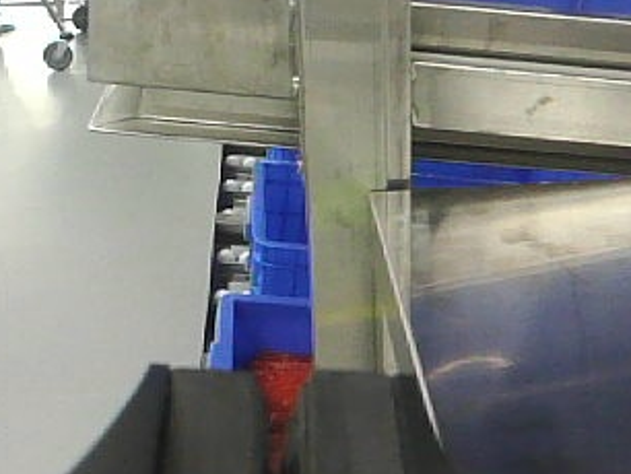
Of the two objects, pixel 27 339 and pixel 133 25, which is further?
pixel 27 339

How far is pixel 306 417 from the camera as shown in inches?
4.11

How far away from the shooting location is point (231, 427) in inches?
4.07

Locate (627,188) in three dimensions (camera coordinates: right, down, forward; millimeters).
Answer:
(177, -28, 594)

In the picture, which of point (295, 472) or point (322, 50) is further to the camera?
point (322, 50)

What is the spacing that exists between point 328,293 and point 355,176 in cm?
7.5

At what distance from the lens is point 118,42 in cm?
59.2

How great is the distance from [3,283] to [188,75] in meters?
1.637

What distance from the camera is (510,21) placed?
608 mm

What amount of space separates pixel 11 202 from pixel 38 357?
85.6cm

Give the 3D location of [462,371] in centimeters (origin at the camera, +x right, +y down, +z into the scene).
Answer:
(5.7, 5.3, 40.2)

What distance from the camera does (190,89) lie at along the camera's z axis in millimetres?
605

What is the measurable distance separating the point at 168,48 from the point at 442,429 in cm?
32.0

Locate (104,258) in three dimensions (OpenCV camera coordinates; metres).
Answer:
(-0.471, 0.048, 2.239)

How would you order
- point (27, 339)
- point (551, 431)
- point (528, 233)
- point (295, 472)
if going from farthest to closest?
point (27, 339) → point (528, 233) → point (551, 431) → point (295, 472)

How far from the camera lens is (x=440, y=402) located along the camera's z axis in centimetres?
38.1

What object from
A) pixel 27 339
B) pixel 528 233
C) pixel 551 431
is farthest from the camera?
pixel 27 339

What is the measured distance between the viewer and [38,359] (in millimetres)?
1824

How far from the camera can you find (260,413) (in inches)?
4.27

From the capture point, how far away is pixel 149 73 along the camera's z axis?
1.966 ft

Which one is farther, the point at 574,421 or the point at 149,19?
the point at 149,19

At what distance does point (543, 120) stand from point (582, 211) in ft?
0.269

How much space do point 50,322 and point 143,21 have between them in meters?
1.455
